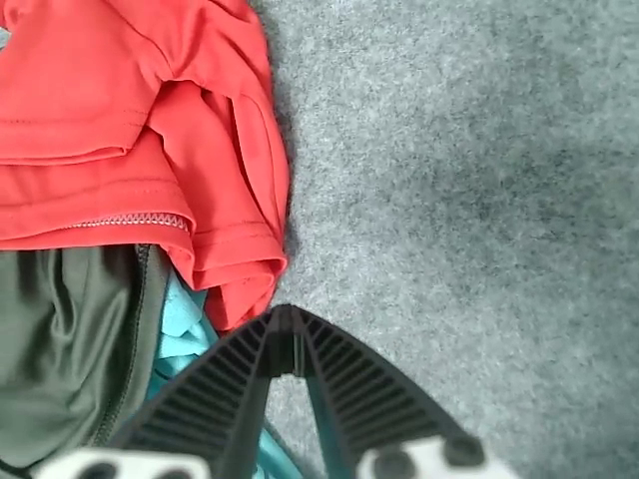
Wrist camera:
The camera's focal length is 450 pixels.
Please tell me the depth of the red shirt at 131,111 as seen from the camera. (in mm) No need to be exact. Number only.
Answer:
202
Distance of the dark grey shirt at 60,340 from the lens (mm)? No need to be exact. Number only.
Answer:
211
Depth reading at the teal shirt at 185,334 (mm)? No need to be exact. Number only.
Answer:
204
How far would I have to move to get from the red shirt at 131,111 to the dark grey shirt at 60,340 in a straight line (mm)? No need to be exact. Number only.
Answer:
111
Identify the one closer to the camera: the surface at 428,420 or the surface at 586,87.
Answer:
surface at 428,420
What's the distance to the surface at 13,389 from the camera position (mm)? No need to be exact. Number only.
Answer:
205
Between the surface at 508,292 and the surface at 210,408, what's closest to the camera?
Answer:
surface at 210,408
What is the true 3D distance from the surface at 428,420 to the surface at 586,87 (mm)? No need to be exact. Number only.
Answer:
174
